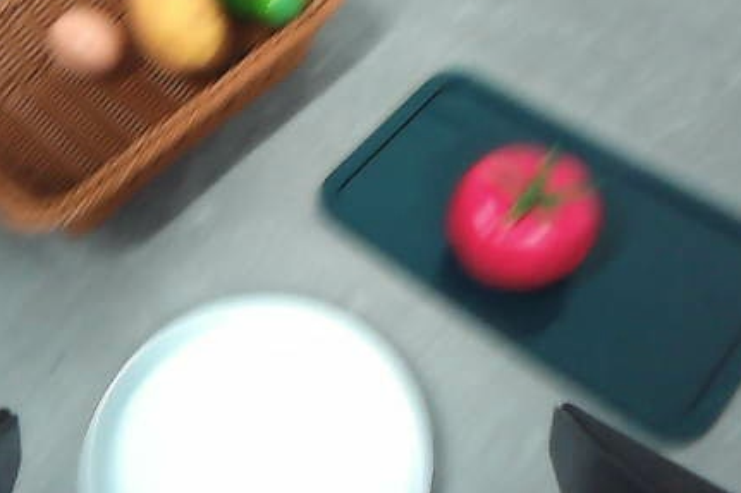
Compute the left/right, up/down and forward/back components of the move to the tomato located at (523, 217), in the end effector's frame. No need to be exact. 13 cm right / 7 cm down / 30 cm forward
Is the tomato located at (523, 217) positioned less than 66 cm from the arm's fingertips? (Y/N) Y
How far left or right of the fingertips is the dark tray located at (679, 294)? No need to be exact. 23 cm right
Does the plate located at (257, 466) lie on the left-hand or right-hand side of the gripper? Left
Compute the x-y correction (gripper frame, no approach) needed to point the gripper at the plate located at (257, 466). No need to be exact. 2 cm left / 20 cm down
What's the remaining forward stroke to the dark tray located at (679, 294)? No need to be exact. Roughly 31 cm
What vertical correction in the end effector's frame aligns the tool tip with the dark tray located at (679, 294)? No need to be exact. 12 cm down
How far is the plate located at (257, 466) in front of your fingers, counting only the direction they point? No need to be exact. Roughly 25 cm
